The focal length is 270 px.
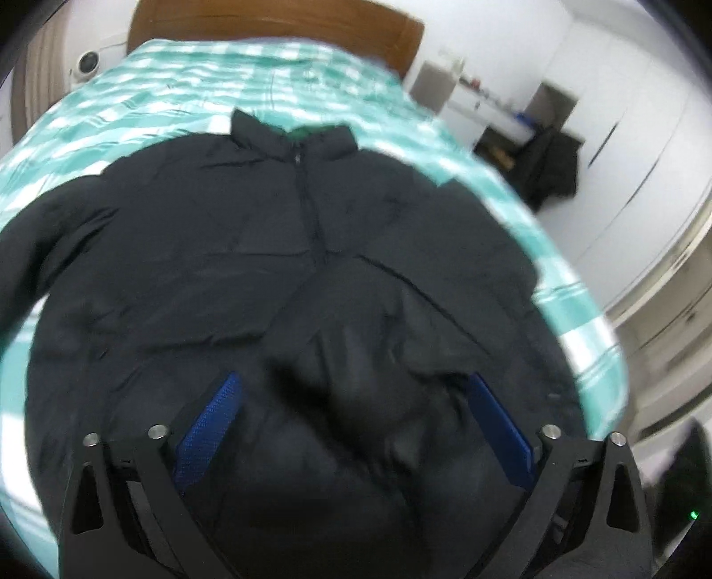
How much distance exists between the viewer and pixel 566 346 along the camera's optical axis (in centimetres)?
37.5

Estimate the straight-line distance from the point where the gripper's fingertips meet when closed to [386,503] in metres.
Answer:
0.099

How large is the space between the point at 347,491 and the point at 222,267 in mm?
183

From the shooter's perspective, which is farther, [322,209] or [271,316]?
[322,209]

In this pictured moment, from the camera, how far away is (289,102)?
24.77 inches

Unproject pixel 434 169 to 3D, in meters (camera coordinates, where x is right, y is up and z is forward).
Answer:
(0.197, 0.303, 0.604)

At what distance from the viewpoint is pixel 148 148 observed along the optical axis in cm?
23.8

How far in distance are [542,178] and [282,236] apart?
6.583ft

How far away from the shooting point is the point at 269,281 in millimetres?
203

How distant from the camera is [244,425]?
0.450 feet

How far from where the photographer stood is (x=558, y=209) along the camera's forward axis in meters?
1.684

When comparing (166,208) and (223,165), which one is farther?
(223,165)

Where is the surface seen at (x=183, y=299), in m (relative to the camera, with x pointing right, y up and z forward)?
(-0.125, -0.004, 0.174)

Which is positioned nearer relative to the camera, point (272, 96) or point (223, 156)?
point (223, 156)

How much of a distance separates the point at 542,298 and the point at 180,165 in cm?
61.2

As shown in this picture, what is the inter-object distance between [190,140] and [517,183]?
1.993 m

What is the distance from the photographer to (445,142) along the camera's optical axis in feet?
2.718

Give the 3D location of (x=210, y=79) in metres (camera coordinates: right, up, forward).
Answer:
(-0.510, 0.763, 0.650)

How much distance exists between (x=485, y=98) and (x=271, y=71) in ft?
4.400

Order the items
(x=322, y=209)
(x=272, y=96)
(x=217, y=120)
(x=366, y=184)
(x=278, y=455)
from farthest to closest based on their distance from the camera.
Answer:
(x=272, y=96), (x=217, y=120), (x=366, y=184), (x=322, y=209), (x=278, y=455)

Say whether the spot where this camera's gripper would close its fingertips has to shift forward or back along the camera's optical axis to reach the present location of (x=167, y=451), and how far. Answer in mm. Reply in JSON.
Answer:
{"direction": "back", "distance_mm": 78}

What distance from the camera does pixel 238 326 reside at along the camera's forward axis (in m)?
0.174

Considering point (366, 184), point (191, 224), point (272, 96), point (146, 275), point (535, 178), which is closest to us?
point (146, 275)

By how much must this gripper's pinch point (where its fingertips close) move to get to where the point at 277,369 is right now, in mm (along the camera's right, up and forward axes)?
(-46, -11, 28)

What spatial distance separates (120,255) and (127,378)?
0.107 meters

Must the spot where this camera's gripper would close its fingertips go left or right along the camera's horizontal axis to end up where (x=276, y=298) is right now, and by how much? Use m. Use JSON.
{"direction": "left", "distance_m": 0.056}

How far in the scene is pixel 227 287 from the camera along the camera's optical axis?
7.47 inches
